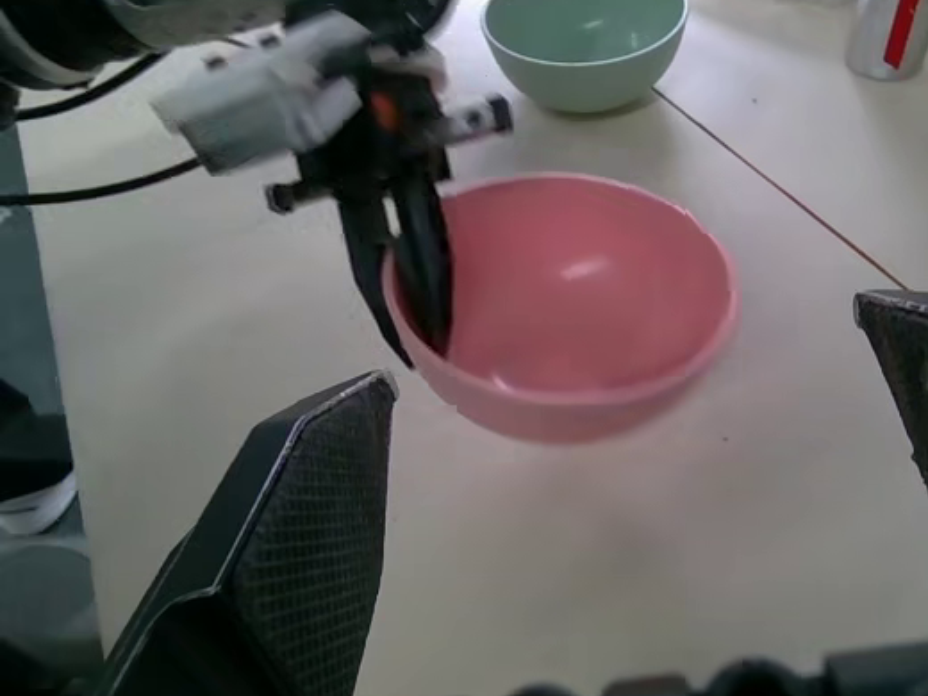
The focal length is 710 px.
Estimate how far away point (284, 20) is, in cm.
22.5
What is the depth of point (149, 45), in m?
0.25
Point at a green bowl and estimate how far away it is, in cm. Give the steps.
Pixel: (586, 27)
Opposite edges: (486, 37), (680, 37)
Size in the image = 680 - 486 = 194 px
True size: about 12.8 cm
Depth = focal length * true size / size in the image = 710 * 12.8 / 194 = 46.8 cm
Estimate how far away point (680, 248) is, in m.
0.27
